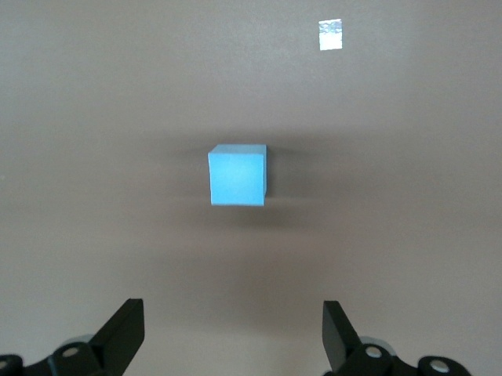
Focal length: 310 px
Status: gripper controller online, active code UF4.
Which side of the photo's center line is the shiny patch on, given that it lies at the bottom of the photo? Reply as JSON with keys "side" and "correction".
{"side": "right", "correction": "The shiny patch is near the top of the photo, not the bottom."}
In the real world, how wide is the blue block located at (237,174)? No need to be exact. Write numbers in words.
six centimetres
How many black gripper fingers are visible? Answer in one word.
Two
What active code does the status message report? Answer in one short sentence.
The active code is UF4.
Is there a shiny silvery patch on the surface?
Yes, there is one.
